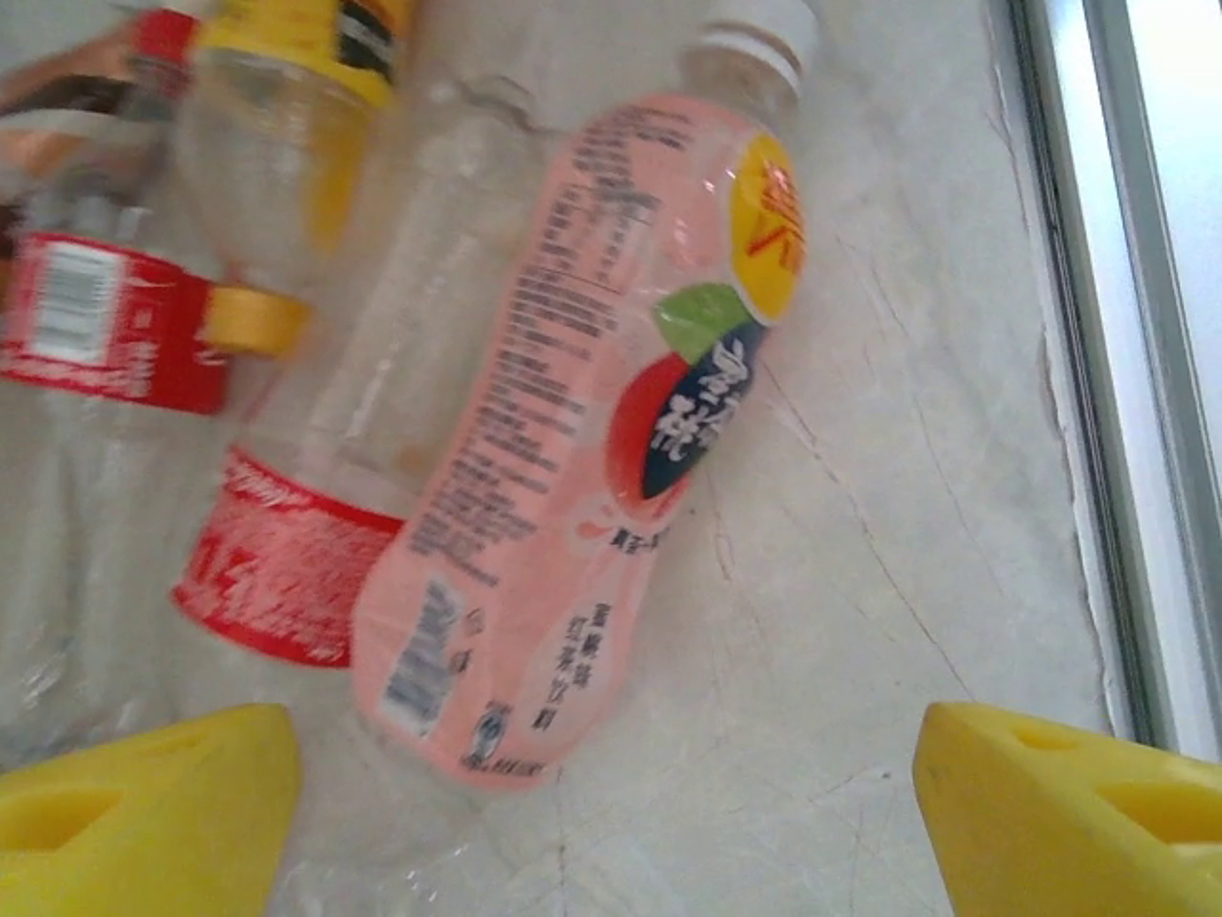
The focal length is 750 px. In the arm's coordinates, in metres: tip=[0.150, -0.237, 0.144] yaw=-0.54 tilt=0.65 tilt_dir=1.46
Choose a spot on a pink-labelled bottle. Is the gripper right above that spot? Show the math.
Pink-labelled bottle: at (646, 291)
Going straight down, the gripper lands at: (741, 639)
Gap right in the image ≈ -0.009 m
Gap up in the image ≈ 0.082 m
Image right, in the arm's axes = (cos(yaw), sin(yaw)) = (cos(-0.54), sin(-0.54)) = (0.858, -0.514)
Image up, in the arm's axes = (-sin(yaw), cos(yaw)) = (0.514, 0.858)
Move = gap right * image right + gap up * image up = -0.009 * (0.858, -0.514) + 0.082 * (0.514, 0.858) = (0.034, 0.075) m
Goal = tip + move = (0.150, -0.237) + (0.034, 0.075) = (0.184, -0.162) m
Distance to move = sqrt(0.034^2 + 0.075^2) = 0.082 m
Lined up (within 0.02 m)? 0.082 >= 0.02, so no
